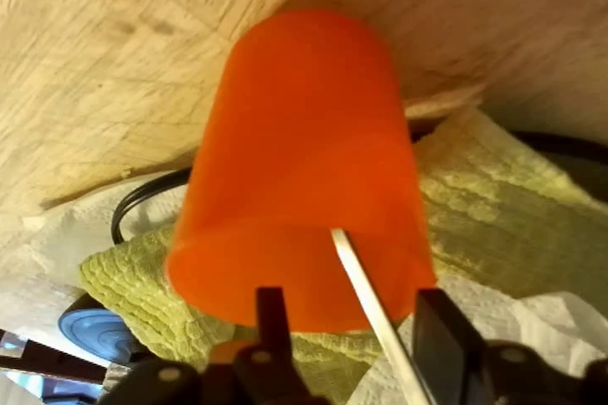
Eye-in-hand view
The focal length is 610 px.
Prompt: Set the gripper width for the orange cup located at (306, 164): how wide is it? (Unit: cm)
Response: 6.3 cm

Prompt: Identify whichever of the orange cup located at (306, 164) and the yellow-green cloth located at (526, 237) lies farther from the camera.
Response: The yellow-green cloth

